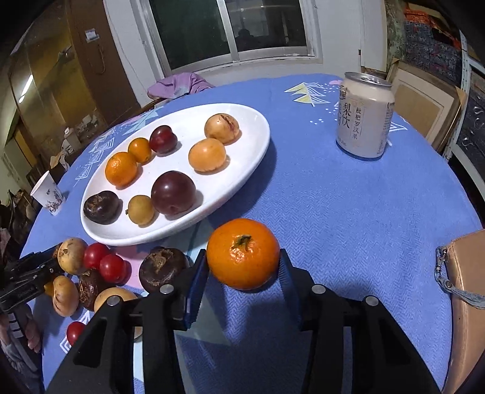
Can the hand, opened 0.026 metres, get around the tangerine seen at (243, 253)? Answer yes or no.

No.

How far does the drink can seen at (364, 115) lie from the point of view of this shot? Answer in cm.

13.7

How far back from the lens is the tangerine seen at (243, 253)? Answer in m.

0.097

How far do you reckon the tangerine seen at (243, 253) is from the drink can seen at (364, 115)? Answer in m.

0.167

